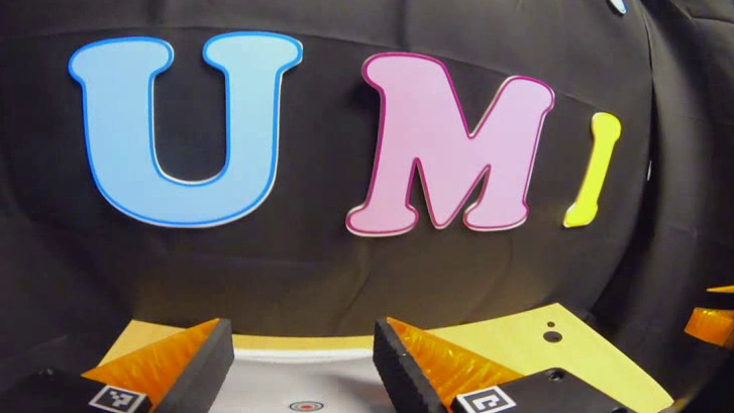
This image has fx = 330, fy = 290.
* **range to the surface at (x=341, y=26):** 36.5 cm.
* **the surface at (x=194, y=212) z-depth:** 43.1 cm.
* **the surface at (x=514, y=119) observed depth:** 48.6 cm.
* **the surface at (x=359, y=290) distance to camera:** 57.9 cm.
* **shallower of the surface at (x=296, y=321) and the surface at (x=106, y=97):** The surface at (x=106, y=97).
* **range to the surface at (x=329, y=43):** 37.2 cm.
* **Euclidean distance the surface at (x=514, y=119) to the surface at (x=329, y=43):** 32.7 cm.
